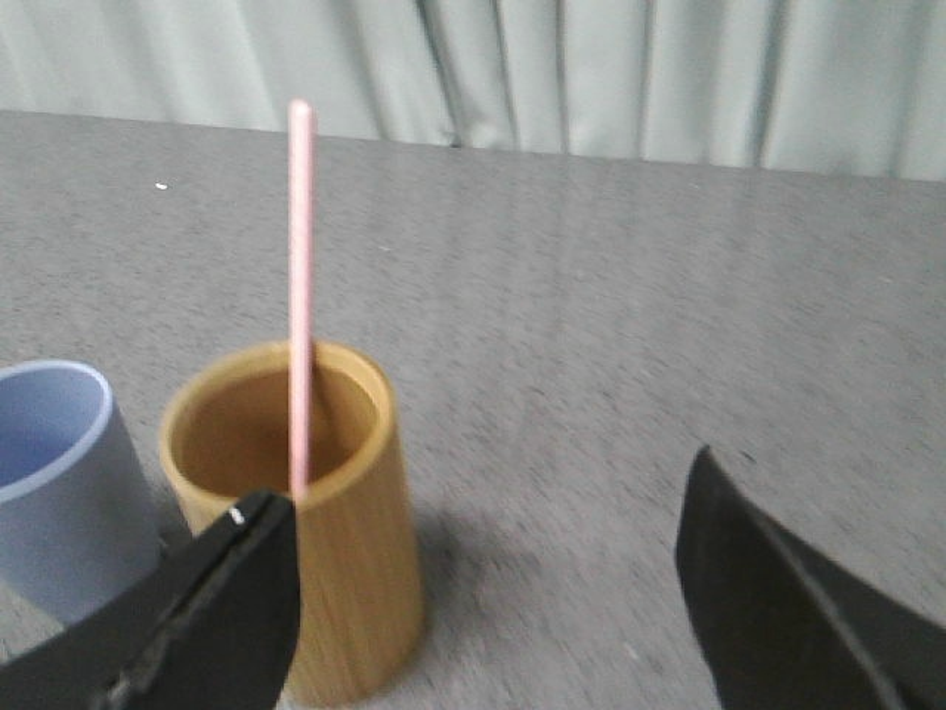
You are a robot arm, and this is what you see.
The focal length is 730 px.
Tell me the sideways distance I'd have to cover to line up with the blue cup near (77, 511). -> 6.3 in left
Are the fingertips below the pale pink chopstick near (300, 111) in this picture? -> yes
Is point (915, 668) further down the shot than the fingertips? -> yes
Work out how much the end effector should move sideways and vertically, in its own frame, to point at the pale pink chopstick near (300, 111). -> 2.5 in left, 2.2 in up
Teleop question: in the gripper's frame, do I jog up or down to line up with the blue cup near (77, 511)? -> down
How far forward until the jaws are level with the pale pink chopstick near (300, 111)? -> approximately 6.8 in
